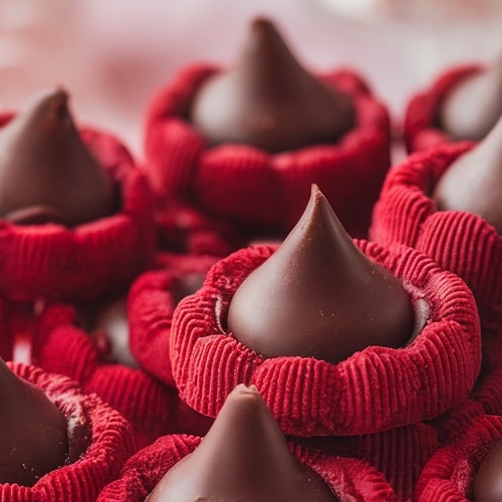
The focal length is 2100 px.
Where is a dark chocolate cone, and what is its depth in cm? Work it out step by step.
Pixel: (243, 490)
Opposite edges: (149, 496), (330, 490)
Span in pixels = √((330 − 149)² + (496 − 490)²) = 181 px
Real span ≈ 2.8 cm
Distance from the camera = focal length × real span / span in pixels = 2100 × 2.8 / 181 = 32.5 cm
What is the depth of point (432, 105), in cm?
44.3
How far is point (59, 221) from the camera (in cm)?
39.5
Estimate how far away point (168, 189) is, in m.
0.427
